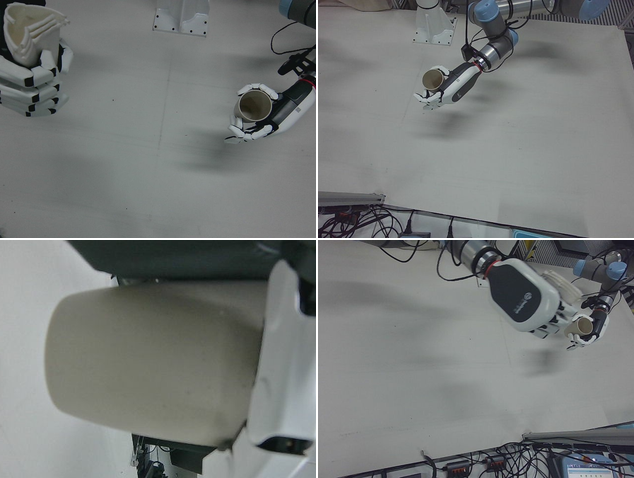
- the spot at 191,420 vs the spot at 23,291 closest: spot at 191,420
- the spot at 268,343 vs the beige cup at 155,362 closest: spot at 268,343
- the spot at 23,370 vs the spot at 146,343 closest: spot at 146,343
- the spot at 81,389 depth (from camera) (centimetres): 12.0
- the spot at 179,435 depth (centimetres): 11.4
